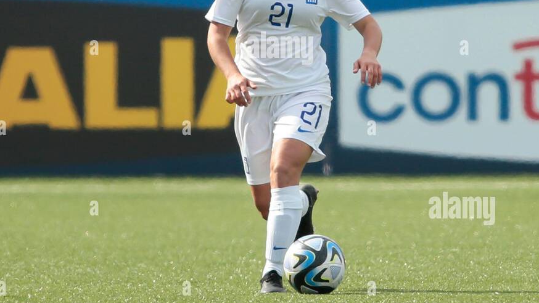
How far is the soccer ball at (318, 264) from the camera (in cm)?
702.0
